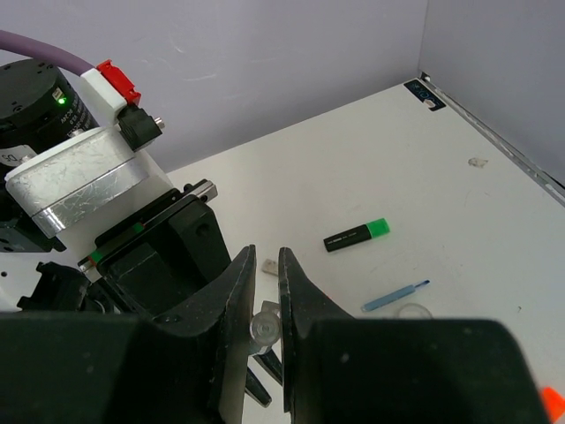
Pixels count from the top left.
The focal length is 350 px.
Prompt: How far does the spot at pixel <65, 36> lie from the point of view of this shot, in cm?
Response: 52.4 cm

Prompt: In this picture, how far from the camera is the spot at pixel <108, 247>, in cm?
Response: 16.0 cm

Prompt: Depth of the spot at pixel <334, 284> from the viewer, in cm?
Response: 51.2 cm

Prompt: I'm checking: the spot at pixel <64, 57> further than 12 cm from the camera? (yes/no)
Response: yes

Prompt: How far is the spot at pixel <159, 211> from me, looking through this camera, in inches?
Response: 6.9 in

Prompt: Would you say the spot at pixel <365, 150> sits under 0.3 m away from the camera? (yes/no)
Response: no

